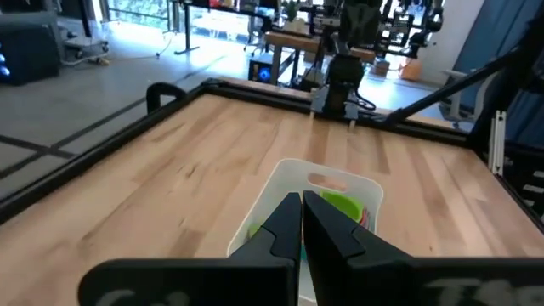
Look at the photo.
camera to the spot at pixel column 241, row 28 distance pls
3.9 m or so.
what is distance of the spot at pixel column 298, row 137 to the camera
That's 0.6 m.
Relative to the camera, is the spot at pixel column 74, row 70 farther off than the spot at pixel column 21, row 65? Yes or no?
yes
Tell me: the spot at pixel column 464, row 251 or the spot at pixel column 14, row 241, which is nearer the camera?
The spot at pixel column 14, row 241 is closest.
